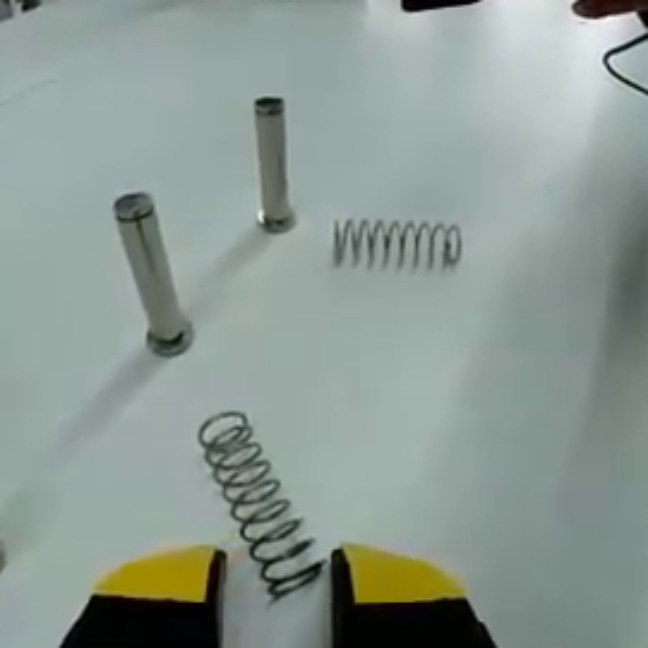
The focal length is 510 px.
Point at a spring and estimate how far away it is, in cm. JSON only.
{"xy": [258, 502], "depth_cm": 13.3}
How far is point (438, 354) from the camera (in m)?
0.17
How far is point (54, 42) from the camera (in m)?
0.56
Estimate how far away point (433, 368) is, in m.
0.16
